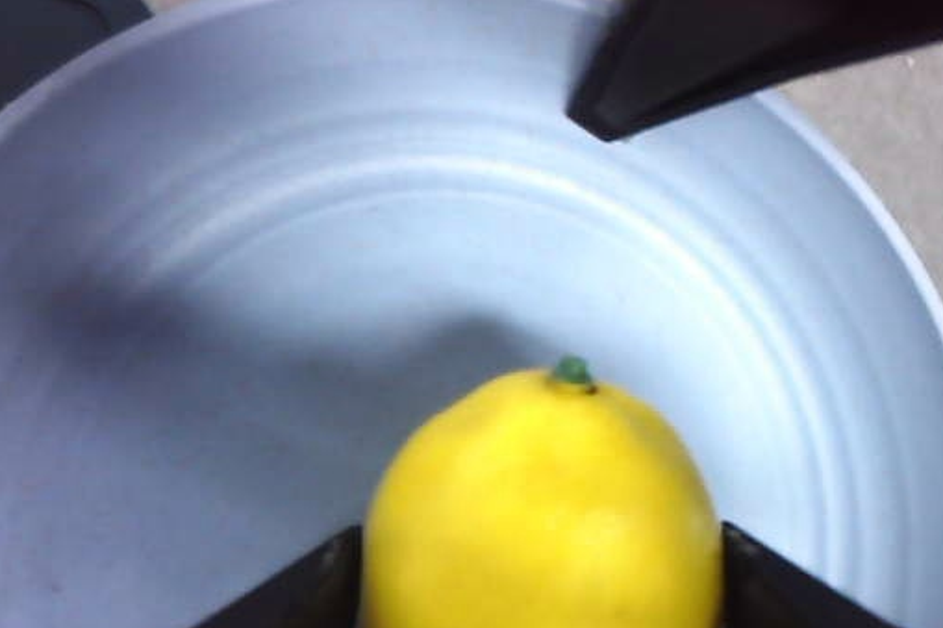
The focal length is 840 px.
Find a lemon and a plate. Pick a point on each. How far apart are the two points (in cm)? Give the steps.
Lemon: at (545, 580), depth: about 10.7 cm
Plate: at (306, 206), depth: about 18.3 cm
Gap across the image: about 8.2 cm
Depth gap = 18.3 - 10.7 = 7.6 cm
Distance = sqrt(gap across the image^2 + depth gap^2) = sqrt(8.2^2 + 7.6^2) = 11.2 cm
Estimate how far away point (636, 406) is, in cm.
12.8
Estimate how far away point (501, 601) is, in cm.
10.8
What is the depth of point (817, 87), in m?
0.29
